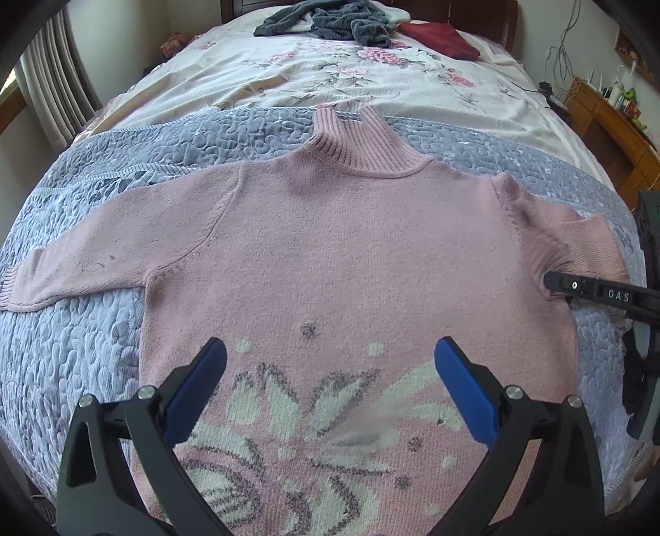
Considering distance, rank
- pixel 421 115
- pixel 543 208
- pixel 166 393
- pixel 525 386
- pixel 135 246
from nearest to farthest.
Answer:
pixel 166 393, pixel 525 386, pixel 135 246, pixel 543 208, pixel 421 115

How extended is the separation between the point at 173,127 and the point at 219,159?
0.533ft

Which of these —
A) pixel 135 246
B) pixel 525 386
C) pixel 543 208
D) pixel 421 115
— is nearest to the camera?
pixel 525 386

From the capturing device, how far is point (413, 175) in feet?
0.982

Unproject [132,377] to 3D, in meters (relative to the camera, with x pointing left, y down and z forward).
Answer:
(0.179, 0.096, 0.160)

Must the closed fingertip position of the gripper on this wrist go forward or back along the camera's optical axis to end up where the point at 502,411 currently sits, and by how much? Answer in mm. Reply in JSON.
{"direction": "back", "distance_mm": 73}

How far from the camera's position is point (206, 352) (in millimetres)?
96

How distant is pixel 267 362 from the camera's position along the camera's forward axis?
181mm

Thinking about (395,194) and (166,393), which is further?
(395,194)

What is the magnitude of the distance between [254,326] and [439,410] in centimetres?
16.5

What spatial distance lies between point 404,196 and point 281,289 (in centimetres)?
17.9

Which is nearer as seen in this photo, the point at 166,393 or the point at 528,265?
the point at 166,393

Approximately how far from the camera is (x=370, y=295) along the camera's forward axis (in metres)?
0.217

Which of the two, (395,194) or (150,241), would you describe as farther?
(395,194)

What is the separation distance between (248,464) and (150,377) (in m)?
0.106

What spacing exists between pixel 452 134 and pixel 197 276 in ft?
1.462

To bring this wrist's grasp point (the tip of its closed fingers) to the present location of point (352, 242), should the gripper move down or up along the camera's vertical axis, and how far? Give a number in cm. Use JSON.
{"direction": "up", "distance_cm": 6.3}

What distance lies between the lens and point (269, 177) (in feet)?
0.953

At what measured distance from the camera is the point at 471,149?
34.1 cm

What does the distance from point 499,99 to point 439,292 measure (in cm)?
67.8

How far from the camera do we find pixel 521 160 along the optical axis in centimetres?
32.8

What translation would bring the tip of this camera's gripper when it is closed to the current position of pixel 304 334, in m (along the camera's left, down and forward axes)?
(0.021, 0.016, 0.065)

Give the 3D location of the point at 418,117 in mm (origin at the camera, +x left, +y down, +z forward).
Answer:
(-161, -281, 382)

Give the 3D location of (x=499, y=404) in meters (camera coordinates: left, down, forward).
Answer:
(-0.054, 0.043, 0.060)

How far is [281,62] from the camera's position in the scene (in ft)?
1.556

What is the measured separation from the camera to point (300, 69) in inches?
18.68

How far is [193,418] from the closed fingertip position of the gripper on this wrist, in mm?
80
